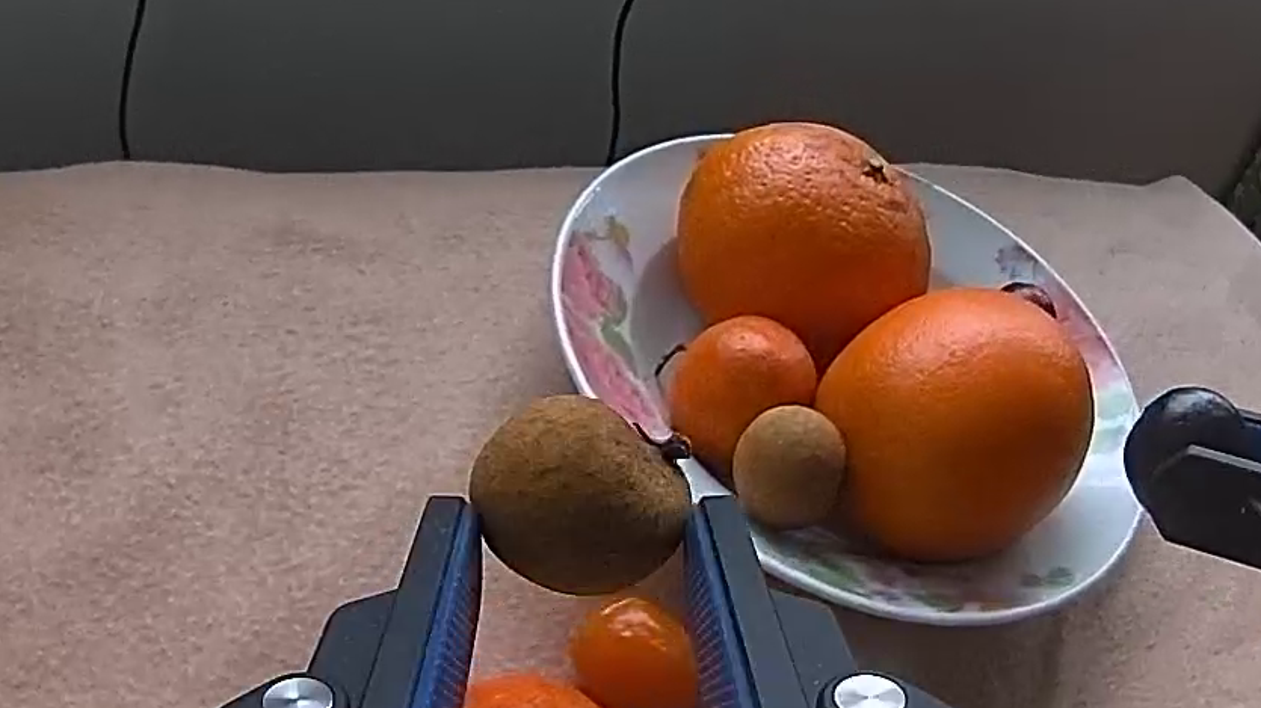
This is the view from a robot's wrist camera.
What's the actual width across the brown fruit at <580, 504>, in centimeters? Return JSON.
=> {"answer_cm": 2.8}
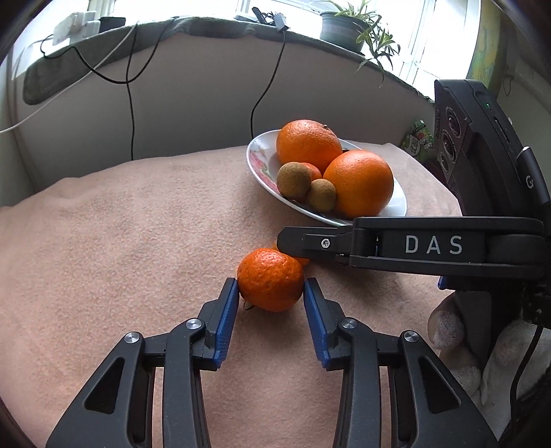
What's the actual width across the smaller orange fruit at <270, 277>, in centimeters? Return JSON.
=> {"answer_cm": 3.8}
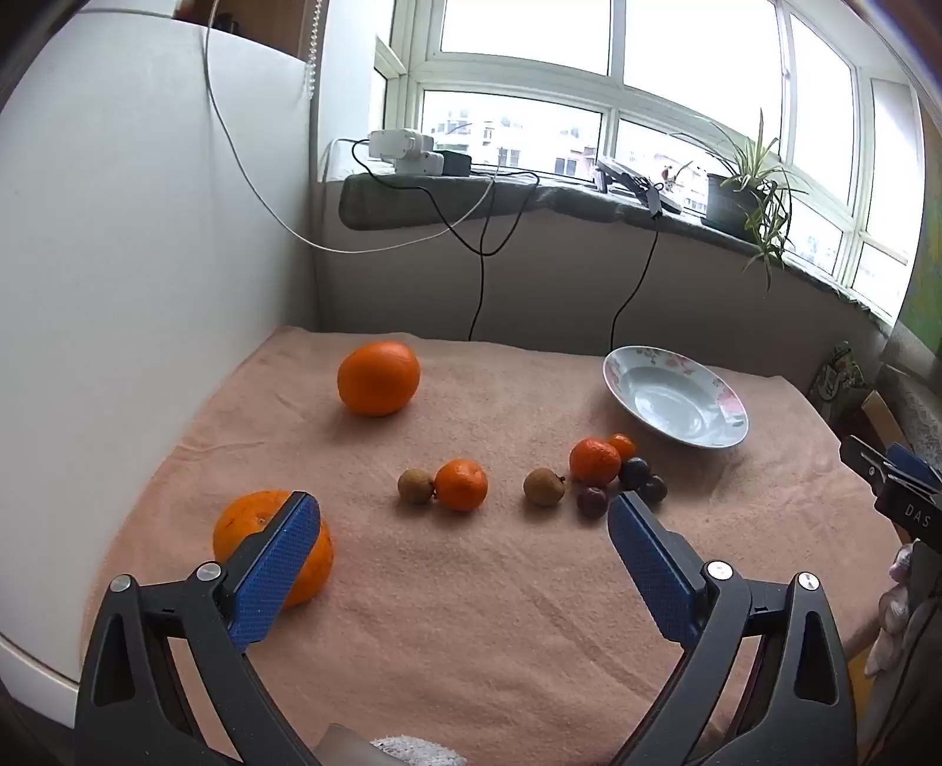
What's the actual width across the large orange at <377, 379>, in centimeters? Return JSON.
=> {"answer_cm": 7.2}
